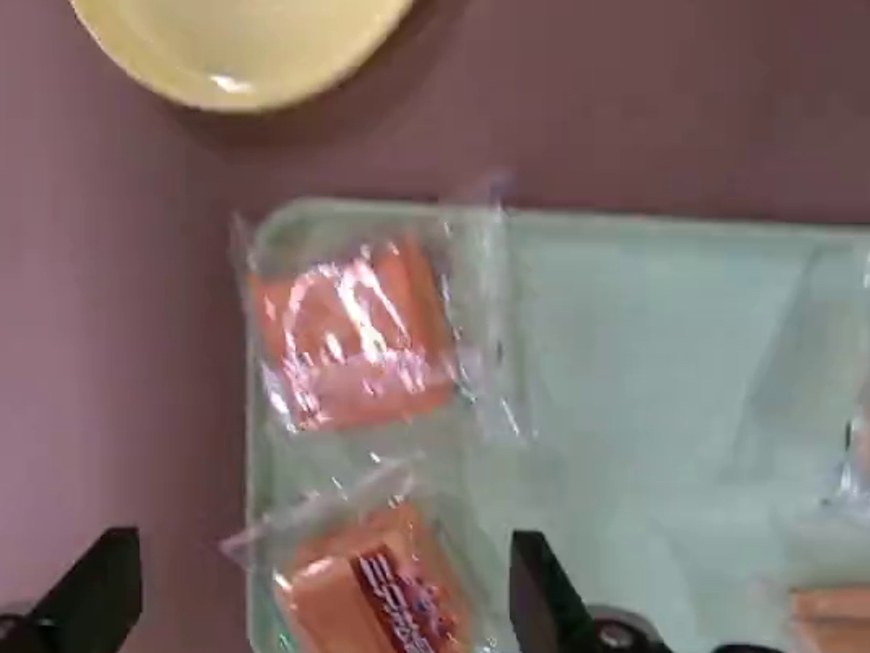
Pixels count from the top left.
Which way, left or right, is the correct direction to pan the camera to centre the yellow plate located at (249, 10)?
left
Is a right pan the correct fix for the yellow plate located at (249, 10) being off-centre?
no
